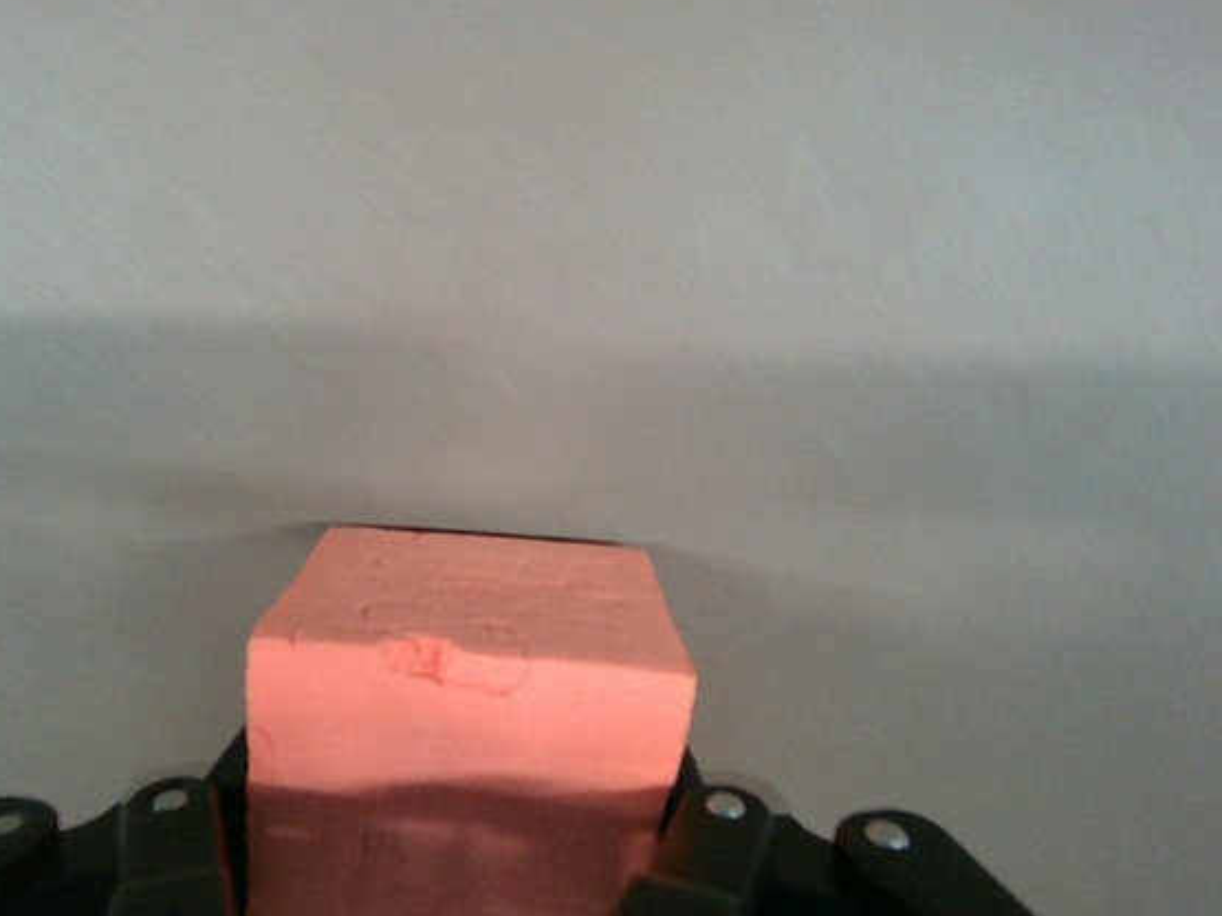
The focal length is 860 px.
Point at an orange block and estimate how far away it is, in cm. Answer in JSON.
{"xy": [470, 703], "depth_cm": 11.7}
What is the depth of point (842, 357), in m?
0.165
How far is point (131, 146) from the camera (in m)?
0.161
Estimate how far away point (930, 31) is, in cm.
15.7
